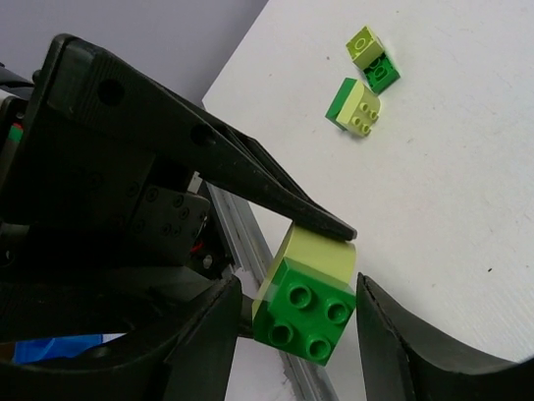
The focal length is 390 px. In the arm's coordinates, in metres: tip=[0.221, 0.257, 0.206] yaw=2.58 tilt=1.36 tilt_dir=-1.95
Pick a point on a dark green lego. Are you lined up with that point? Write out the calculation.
Dark green lego: pixel (306, 312)
Spot straight below the gripper: (298, 284)
Error right in the image ≈ 0.002 m
Error up in the image ≈ -0.011 m
Image right, in the arm's axes = (cos(yaw), sin(yaw)) = (cos(2.58), sin(2.58)) = (-0.846, 0.533)
Image up, in the arm's axes = (-sin(yaw), cos(yaw)) = (-0.533, -0.846)
Move = error right · image right + error up · image up = 0.002 · (-0.846, 0.533) + (-0.011) · (-0.533, -0.846) = (0.004, 0.010) m
Goal = tip + move = (0.221, 0.257) + (0.004, 0.010) = (0.225, 0.267) m
Length of the move = √(0.004² + 0.010²) = 0.011 m
Lined up (within 0.02 m)? 0.011 < 0.02, so yes
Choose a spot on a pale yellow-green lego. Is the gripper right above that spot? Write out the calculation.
Pale yellow-green lego: pixel (365, 48)
Spot straight below the gripper: (298, 284)
Error right in the image ≈ -0.050 m (as if seen from straight overhead; perspective puts the point's pixel right of the landing spot)
Error up in the image ≈ 0.303 m
Image right, in the arm's axes = (cos(yaw), sin(yaw)) = (cos(2.58), sin(2.58)) = (-0.846, 0.533)
Image up, in the arm's axes = (-sin(yaw), cos(yaw)) = (-0.533, -0.846)
Move = error right · image right + error up · image up = -0.050 · (-0.846, 0.533) + 0.303 · (-0.533, -0.846) = (-0.119, -0.283) m
Goal = tip + move = (0.221, 0.257) + (-0.119, -0.283) = (0.102, -0.026) m
Length of the move = √((-0.119)² + (-0.283)²) = 0.307 m
Lined up (within 0.02 m)? 0.307 ≥ 0.02, so no
